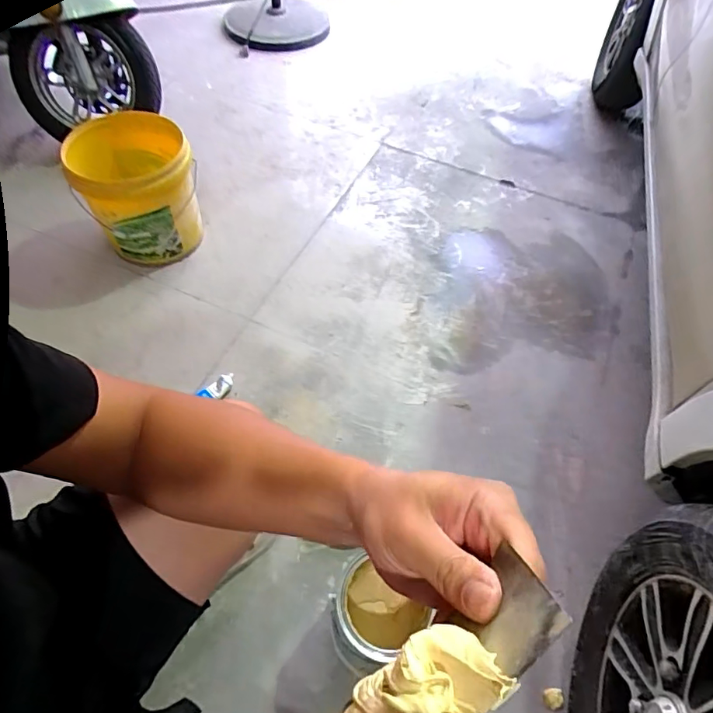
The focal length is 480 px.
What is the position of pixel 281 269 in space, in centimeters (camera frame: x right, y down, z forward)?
(-17.9, -20.7, 115.3)

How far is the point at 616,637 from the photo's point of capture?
676 mm

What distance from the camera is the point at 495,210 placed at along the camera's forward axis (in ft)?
4.257

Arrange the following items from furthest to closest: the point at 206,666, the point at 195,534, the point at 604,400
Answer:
the point at 604,400 → the point at 206,666 → the point at 195,534

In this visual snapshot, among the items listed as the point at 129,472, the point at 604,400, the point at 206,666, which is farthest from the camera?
the point at 604,400

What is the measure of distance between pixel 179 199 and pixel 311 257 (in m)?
0.323

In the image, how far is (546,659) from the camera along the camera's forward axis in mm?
755

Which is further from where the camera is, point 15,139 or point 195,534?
point 15,139

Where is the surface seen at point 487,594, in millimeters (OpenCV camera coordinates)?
(54, 98, 200)

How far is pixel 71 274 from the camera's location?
112.3cm

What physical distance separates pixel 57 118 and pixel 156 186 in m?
0.486

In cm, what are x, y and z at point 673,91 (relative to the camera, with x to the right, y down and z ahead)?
(74.0, -62.1, 112.9)

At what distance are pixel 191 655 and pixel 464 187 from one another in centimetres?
123.2

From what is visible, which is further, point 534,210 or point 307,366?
point 534,210

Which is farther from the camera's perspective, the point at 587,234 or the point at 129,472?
the point at 587,234

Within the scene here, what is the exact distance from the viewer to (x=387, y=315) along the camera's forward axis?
1.101 metres

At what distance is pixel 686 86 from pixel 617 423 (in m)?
0.797

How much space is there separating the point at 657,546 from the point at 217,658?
65.0 cm

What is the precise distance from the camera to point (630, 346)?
1.102 metres

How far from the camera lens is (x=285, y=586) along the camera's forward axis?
806 millimetres

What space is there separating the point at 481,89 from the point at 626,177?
0.567 metres

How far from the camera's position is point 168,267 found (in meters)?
1.143

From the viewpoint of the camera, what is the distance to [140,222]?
1.016 metres
